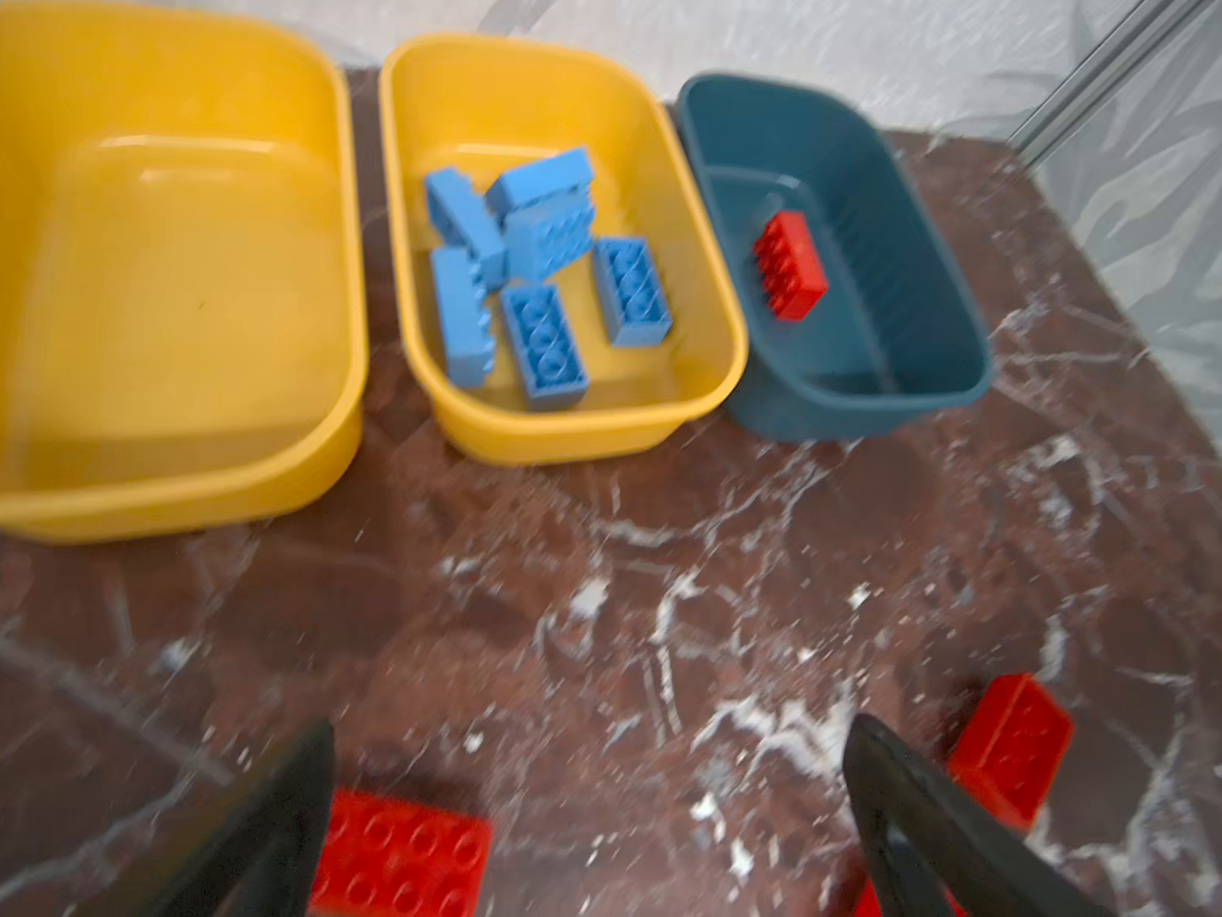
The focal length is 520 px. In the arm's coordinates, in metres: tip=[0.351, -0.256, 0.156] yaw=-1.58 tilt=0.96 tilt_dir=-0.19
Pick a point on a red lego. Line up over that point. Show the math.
Red lego: at (400, 853)
Spot straight below the gripper: (499, 748)
Error right in the picture ≈ -0.035 m
Error up in the picture ≈ -0.031 m
Picture right, in the arm's axes = (cos(yaw), sin(yaw)) = (cos(-1.58), sin(-1.58)) = (-0.009, -1.000)
Picture up, in the arm's axes = (-sin(yaw), cos(yaw)) = (1.000, -0.009)
Move = error right · picture right + error up · picture up = -0.035 · (-0.009, -1.000) + (-0.031) · (1.000, -0.009) = (-0.031, 0.035) m
New position = tip + move = (0.351, -0.256) + (-0.031, 0.035) = (0.320, -0.221) m
Distance to move = √((-0.031)² + 0.035²) = 0.047 m
Lined up already (within 0.02 m)? 0.047 ≥ 0.02, so no
